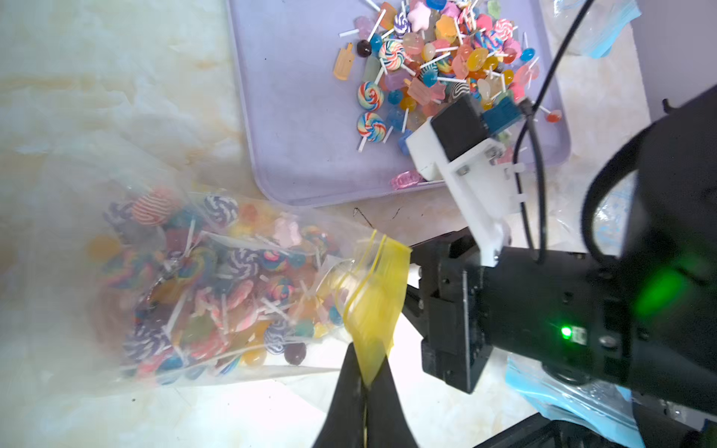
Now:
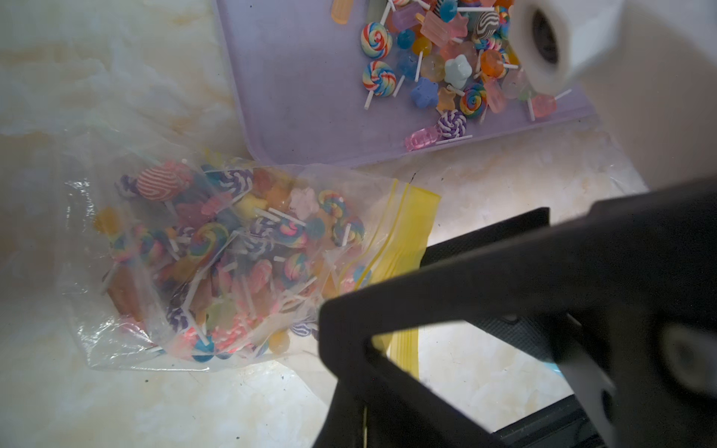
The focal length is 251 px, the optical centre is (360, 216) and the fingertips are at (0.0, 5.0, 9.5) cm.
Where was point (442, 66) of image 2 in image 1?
[424, 121]
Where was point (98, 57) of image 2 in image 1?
[123, 90]
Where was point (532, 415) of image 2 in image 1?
[497, 435]
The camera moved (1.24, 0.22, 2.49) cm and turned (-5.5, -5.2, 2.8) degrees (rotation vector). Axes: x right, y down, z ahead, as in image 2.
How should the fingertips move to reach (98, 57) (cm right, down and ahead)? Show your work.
Same point in image 1: (123, 90)
Lens distortion: small
With the camera's turn undone = (123, 90) rotated by (5.5, 5.2, -2.8) degrees = (147, 81)
Shift in x = 147 − 98 = 49 px
Pixels from centre = 147 − 360 = -213 px
Depth = (focal length × move right − pixels from centre × move ahead) / shift = (251 × 1.24 − (-213) × 2.49) / 49 = (311.24 − (-530.37)) / 49 = 841.61 / 49 = 17.2 cm
Right of the camera ≈ -18.0 cm
Down from the camera ≈ -10.3 cm
From the fingertips = (right, down, depth) − fingertips = (-18.0, -10.3, 17.2) − (0.0, 5.0, 9.5) = (-18.0, -15.3, 7.7) cm
Between the fingers? no
